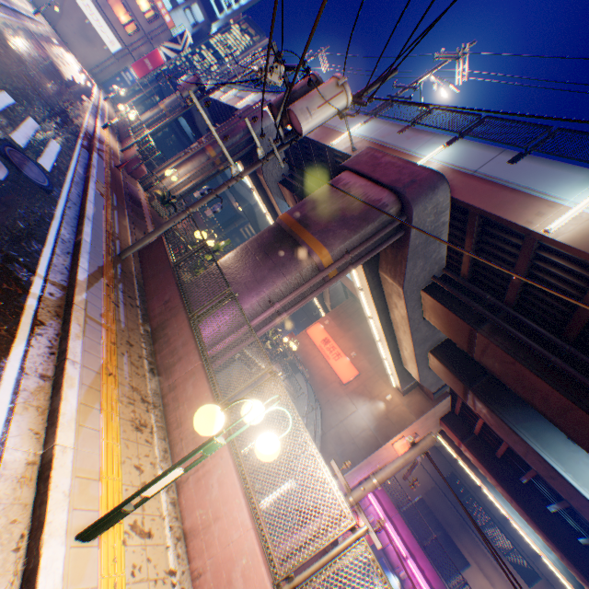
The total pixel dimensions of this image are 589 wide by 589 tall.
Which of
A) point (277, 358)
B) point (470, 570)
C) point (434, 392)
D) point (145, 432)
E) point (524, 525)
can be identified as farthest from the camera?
point (470, 570)

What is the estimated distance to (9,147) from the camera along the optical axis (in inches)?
285

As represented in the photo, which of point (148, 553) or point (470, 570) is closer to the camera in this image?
point (148, 553)

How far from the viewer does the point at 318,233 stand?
9.53 meters

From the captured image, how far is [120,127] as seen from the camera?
2786 cm

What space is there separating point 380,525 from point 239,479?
110 inches

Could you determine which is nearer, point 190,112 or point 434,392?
point 434,392

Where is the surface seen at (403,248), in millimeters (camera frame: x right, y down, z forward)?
(3712, -1551, 10023)

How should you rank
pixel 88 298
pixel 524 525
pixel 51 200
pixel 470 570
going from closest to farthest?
pixel 88 298 → pixel 51 200 → pixel 524 525 → pixel 470 570

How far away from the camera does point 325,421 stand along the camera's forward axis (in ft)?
75.6

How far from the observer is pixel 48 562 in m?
2.63

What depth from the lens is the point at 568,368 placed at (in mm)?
8078

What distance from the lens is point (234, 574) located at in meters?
3.64

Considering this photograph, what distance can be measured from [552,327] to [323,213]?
803 centimetres

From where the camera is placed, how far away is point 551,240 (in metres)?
7.24

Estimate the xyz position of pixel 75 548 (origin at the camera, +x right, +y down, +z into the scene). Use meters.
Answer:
(-2.14, 2.50, 2.89)

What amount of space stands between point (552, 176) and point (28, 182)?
44.7 ft

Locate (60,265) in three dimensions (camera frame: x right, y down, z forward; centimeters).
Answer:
(-477, -59, 599)

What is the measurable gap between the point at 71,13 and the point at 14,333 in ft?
165

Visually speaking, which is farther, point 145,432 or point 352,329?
point 352,329

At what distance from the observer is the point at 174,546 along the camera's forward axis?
3.91 meters

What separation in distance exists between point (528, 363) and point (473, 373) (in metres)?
5.83

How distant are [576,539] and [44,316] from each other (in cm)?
2762
